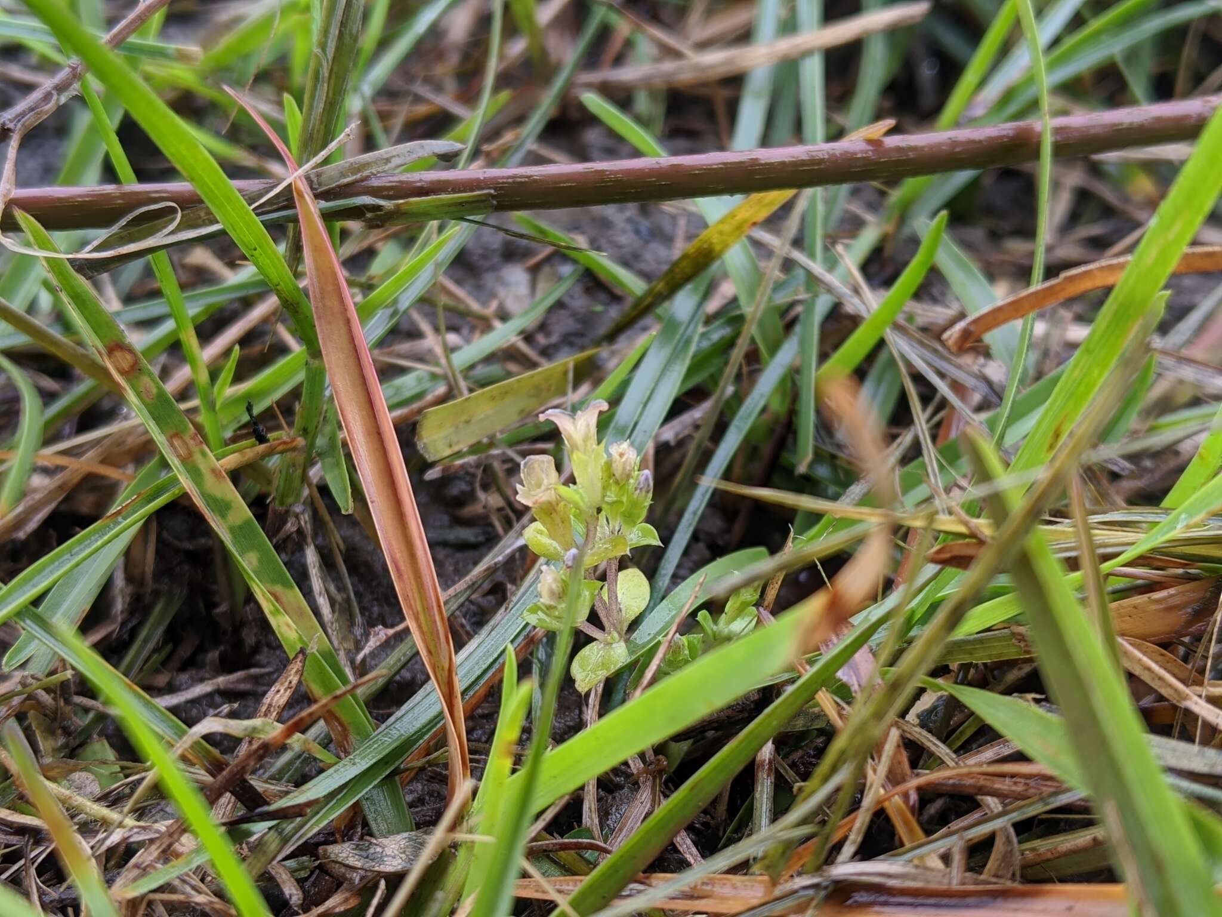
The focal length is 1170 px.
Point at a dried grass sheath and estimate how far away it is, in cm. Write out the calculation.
Location: (376, 462)
Endpoints: (230, 91), (469, 775)
Size in the image = √((469 - 230)² + (775 - 91)²) = 725 px
Actual size ≈ 9.1 cm
Distance = focal length · actual size / size in the image = 1170 · 9.1 / 725 = 14.7 cm
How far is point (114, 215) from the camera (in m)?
0.168
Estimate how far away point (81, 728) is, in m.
0.161
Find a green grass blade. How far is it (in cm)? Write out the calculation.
Location: (219, 505)
Endpoints: (18, 212), (404, 813)
Size in the image = √((404 - 18)² + (813 - 212)²) = 714 px
Actual size ≈ 9.4 cm
Distance = focal length · actual size / size in the image = 1170 · 9.4 / 714 = 15.4 cm
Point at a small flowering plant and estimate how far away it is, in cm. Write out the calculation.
Location: (601, 533)
Endpoints: (582, 411), (596, 682)
Size in the image = √((596 - 582)² + (682 - 411)²) = 271 px
Actual size ≈ 3.3 cm
Distance = focal length · actual size / size in the image = 1170 · 3.3 / 271 = 14.2 cm
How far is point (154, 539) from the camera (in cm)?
17.8
